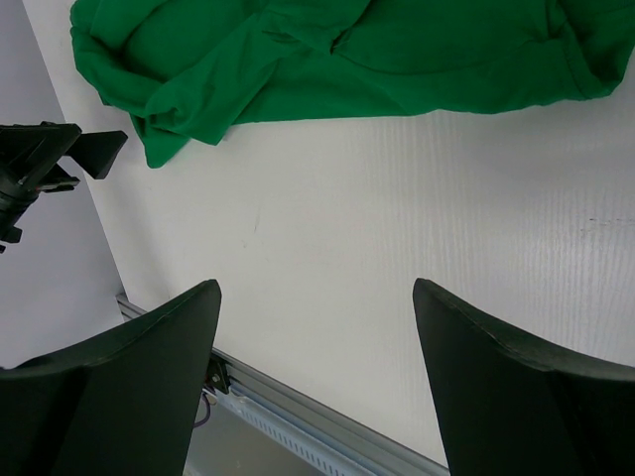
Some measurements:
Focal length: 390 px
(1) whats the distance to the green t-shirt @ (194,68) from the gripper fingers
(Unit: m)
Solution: ~0.293 meters.
